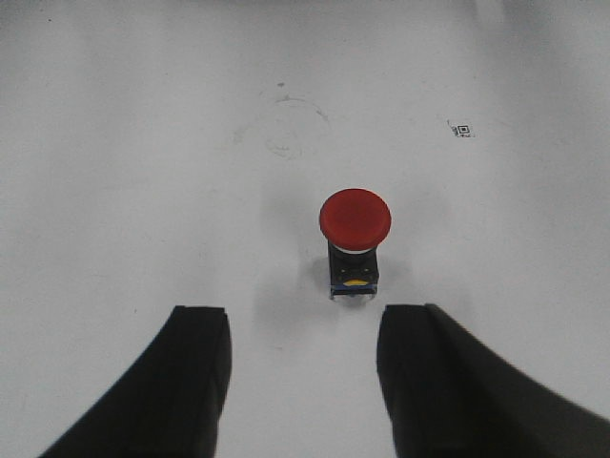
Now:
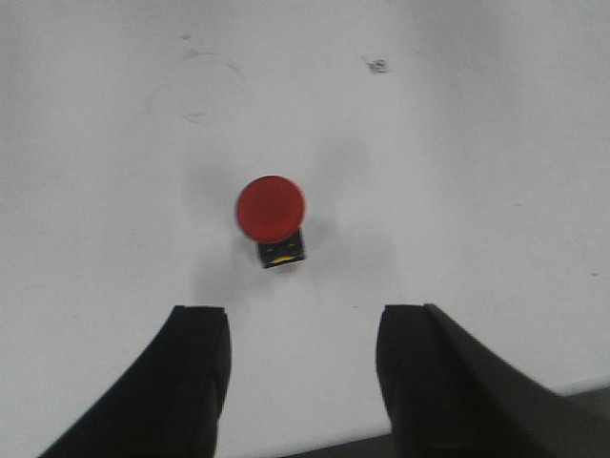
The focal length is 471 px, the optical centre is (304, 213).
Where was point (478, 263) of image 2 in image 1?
[564, 330]
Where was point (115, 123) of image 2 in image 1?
[206, 147]
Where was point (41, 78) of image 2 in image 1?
[148, 103]
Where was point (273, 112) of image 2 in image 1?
[355, 156]
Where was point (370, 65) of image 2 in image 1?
[453, 128]
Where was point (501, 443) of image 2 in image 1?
on the gripper
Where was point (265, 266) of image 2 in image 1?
[332, 295]
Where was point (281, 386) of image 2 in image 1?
[334, 429]
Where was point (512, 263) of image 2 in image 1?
[602, 336]
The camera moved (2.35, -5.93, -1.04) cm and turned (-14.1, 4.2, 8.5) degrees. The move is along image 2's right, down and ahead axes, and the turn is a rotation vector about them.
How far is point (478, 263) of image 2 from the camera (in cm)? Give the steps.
Same point in image 1: (564, 330)
Lens distortion: small
Corrected for the turn = (564, 330) rotated by (14.1, -4.2, -8.5) degrees = (521, 175)
Disparity in y = 175 − 263 = -88 px
Pixels from centre = 175 − 213 = -38 px
Depth = (focal length × move down − pixels from centre × move ahead) / disparity = (471 × (-5.93) − (-38) × (-1.04)) / (-88) = (-2793.03 − 39.52) / (-88) = -2832.55 / (-88) = 32.2 cm
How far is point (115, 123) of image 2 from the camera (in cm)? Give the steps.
Same point in image 1: (206, 147)
Lens distortion: small
Corrected for the turn = (206, 147) rotated by (14.1, -4.2, -8.5) degrees = (143, 40)
Disparity in y = 40 − 123 = -83 px
Pixels from centre = 40 − 213 = -173 px
Depth = (focal length × move down − pixels from centre × move ahead) / disparity = (471 × (-5.93) − (-173) × (-1.04)) / (-83) = (-2793.03 − 179.92) / (-83) = -2972.95 / (-83) = 35.8 cm
